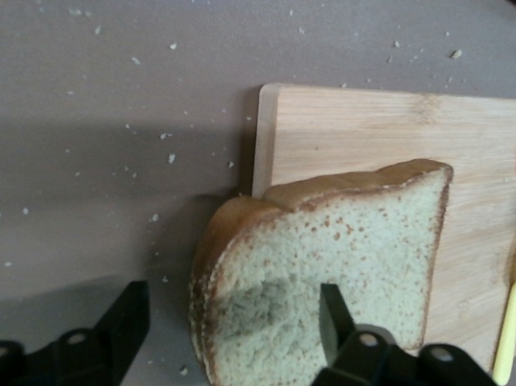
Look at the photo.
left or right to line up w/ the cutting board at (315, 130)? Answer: right
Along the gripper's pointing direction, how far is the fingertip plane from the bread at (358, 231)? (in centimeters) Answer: 1.3
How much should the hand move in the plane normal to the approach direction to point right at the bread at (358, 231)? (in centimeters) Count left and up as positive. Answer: (-5.6, 2.7)
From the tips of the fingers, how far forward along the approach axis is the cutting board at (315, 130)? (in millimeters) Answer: 16
